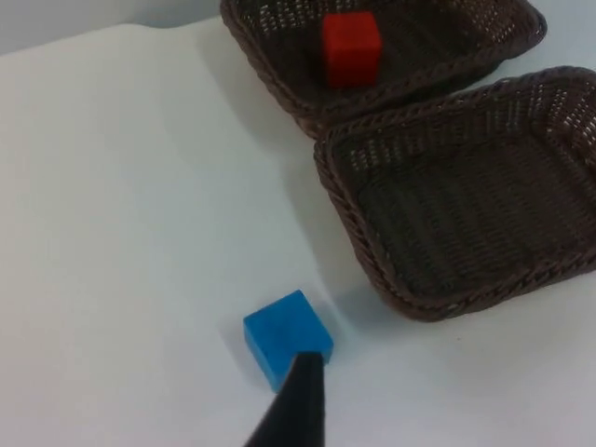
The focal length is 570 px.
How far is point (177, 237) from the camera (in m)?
0.507
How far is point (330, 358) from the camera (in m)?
0.442
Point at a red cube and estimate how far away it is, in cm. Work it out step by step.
Location: (352, 44)
Edge pixels: (324, 51), (381, 47)
Span in pixels = √((381 - 324)² + (51 - 47)²) = 57 px
Actual span ≈ 5.4 cm
Distance = focal length · actual span / span in pixels = 570 · 5.4 / 57 = 54.0 cm
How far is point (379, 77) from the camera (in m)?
0.594
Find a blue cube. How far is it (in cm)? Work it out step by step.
Location: (286, 328)
Edge pixels: (255, 357), (319, 321)
Span in pixels = √((319 - 255)² + (357 - 321)²) = 73 px
Actual span ≈ 5.5 cm
Distance = focal length · actual span / span in pixels = 570 · 5.5 / 73 = 42.9 cm
